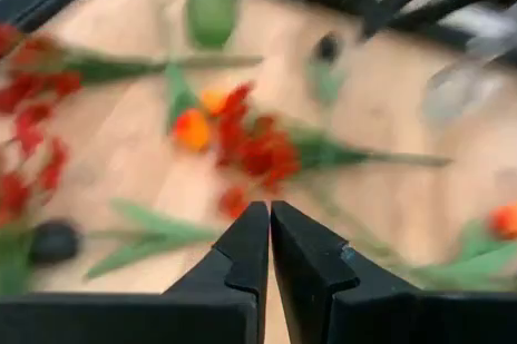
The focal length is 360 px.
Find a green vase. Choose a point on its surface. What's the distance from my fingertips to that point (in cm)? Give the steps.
Where the fingertips would meet: pixel (267, 223), depth ~ 11.0 cm
Green vase: pixel (212, 2), depth ~ 45.8 cm
Forward = object depth - fingertip depth = 45.8 - 11.0 = 34.8 cm
Right of the fingertips ~ -3.7 cm
Down from the fingertips ~ -22.0 cm
Total distance = sqrt(forward**2 + right**2 + down**2) = sqrt(34.8**2 + (-3.7)**2 + (-22.0)**2) = 41.3 cm
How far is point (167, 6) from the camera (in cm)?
55.9
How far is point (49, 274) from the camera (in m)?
0.294
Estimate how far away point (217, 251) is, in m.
0.074
